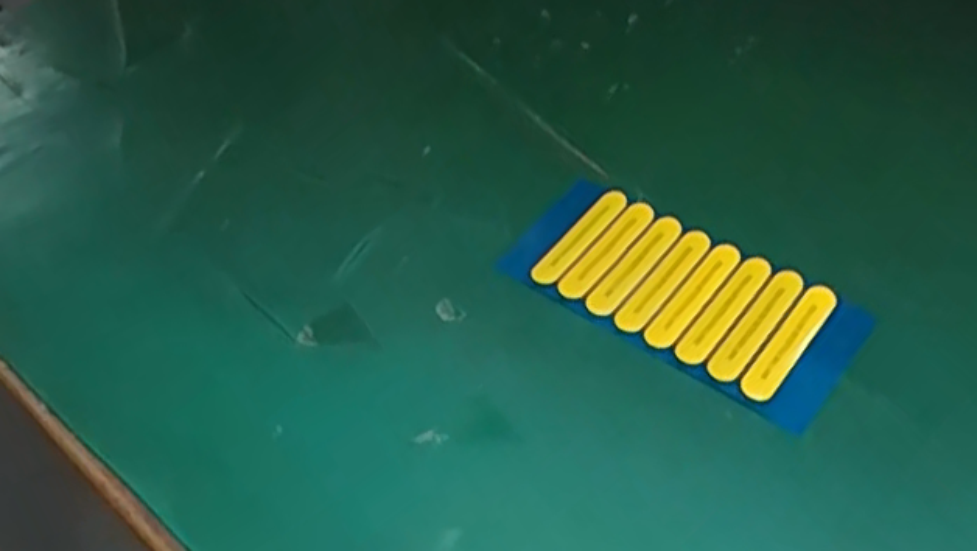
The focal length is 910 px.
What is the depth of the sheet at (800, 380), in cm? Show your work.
Opposite edges: (539, 216), (838, 383)
Actual size ≈ 11.5 cm
Apparent size = √((838 - 539)² + (383 - 216)²) = 342 px
Distance = focal length × actual size / apparent size = 910 × 11.5 / 342 = 30.6 cm
